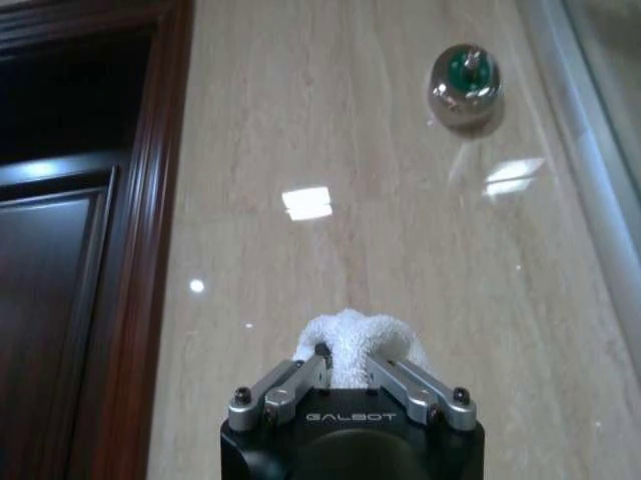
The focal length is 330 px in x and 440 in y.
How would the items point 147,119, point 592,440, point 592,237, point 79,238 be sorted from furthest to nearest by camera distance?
point 79,238 → point 147,119 → point 592,237 → point 592,440

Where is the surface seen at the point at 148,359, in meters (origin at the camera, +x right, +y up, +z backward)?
(-0.202, -0.099, -0.373)

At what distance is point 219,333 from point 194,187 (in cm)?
16.2

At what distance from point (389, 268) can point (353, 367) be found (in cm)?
22.8

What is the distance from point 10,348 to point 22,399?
0.078 m

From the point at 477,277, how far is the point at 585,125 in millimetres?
197

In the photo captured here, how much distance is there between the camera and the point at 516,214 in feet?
1.282

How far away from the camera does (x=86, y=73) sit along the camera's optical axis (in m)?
0.573

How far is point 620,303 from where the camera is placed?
1.127 feet

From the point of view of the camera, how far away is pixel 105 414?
1.177ft

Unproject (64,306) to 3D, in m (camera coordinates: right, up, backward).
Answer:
(-0.432, -0.076, -0.536)

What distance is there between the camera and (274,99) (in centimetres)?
48.2

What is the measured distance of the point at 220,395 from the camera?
1.202ft

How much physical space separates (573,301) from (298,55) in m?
0.439

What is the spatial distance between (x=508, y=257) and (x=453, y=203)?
7.9 cm

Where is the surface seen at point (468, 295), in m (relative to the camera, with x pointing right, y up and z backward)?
(0.165, -0.043, -0.368)

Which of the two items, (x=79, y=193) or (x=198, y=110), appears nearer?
(x=198, y=110)

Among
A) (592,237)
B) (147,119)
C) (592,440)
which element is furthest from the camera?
(147,119)

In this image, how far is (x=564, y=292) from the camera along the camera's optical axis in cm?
35.7

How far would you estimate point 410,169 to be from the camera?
42.4cm

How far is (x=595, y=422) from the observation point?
12.45 inches

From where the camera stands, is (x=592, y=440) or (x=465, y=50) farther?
(x=465, y=50)

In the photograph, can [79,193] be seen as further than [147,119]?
Yes
